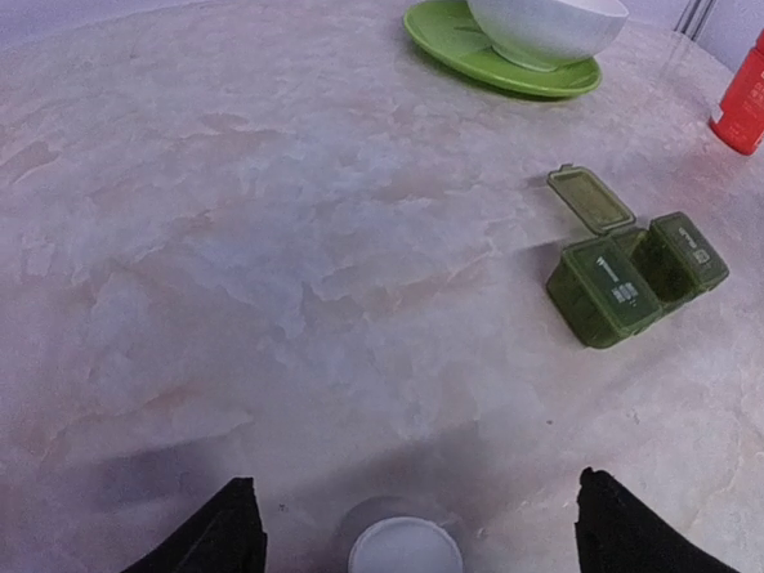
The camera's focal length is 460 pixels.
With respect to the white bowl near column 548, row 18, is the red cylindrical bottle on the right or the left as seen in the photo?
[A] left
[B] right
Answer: B
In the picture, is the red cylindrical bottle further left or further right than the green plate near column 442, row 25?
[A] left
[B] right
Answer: B
